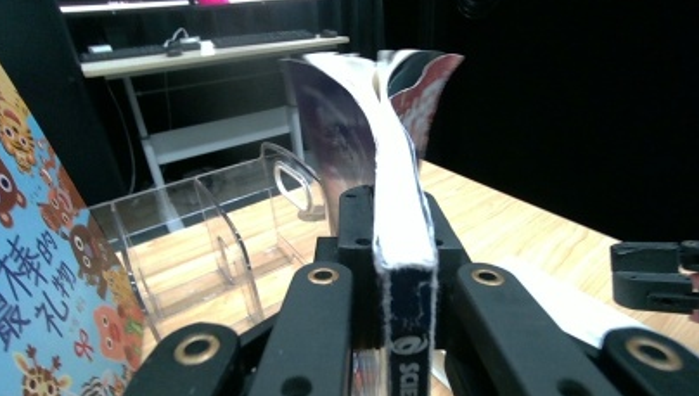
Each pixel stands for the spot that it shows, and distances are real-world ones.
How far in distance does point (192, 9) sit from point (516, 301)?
6.475 ft

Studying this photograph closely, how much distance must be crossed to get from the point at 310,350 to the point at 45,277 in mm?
268

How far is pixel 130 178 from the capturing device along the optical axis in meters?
1.815

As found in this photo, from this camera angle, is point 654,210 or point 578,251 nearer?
point 578,251

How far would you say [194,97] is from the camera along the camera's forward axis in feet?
5.963

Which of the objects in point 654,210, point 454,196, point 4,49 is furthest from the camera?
point 4,49

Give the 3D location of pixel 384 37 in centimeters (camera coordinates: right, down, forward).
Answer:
(13.3, -60.3, 140.1)

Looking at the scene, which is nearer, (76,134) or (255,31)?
(76,134)

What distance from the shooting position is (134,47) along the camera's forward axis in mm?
1635

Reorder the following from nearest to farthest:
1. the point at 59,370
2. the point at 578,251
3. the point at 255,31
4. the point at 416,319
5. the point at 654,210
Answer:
the point at 416,319 < the point at 59,370 < the point at 578,251 < the point at 654,210 < the point at 255,31

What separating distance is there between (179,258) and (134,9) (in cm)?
148.1

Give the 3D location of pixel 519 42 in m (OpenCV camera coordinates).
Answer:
(0.594, -0.544, 1.304)

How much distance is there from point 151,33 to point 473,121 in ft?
4.976

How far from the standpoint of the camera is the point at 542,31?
123.1 cm

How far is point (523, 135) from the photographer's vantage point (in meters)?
1.401

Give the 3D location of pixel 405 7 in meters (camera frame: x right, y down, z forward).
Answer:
(0.210, -0.711, 1.394)

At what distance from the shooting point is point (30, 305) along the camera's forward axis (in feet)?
0.706

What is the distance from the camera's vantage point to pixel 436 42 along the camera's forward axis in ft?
4.747

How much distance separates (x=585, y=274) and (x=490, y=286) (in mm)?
424

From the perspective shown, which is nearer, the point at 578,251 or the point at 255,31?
the point at 578,251

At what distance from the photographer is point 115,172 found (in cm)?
144.5

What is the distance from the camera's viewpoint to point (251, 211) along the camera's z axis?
564mm

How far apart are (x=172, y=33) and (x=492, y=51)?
4.758 feet
